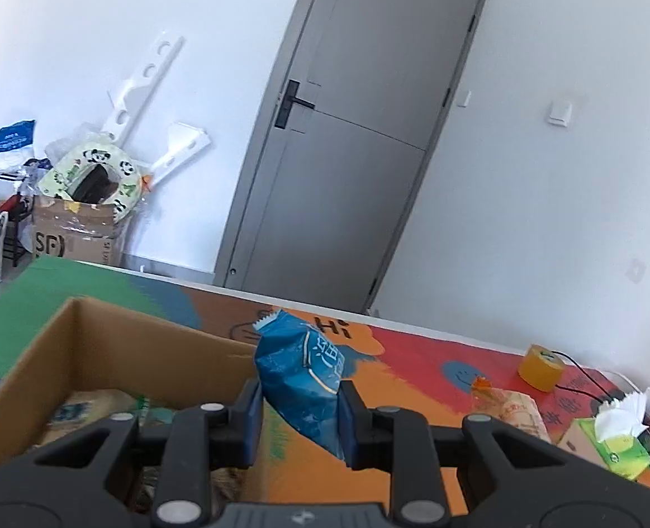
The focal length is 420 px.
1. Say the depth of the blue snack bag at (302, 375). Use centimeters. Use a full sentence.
The estimated depth of the blue snack bag at (302, 375) from the camera is 13.7 centimeters.
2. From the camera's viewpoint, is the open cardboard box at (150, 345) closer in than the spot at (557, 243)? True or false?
True
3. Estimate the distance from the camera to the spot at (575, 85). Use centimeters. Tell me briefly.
The camera depth at the spot at (575, 85) is 111.5 centimeters.
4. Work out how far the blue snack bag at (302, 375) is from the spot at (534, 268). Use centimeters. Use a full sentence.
The blue snack bag at (302, 375) and the spot at (534, 268) sit about 125.1 centimeters from each other.
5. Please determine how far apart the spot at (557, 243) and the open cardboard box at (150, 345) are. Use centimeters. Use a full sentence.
The distance separating the spot at (557, 243) and the open cardboard box at (150, 345) is roughly 118.9 centimeters.
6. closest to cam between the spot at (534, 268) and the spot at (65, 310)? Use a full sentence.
Between the spot at (534, 268) and the spot at (65, 310), the one that comes first in depth is the spot at (65, 310).
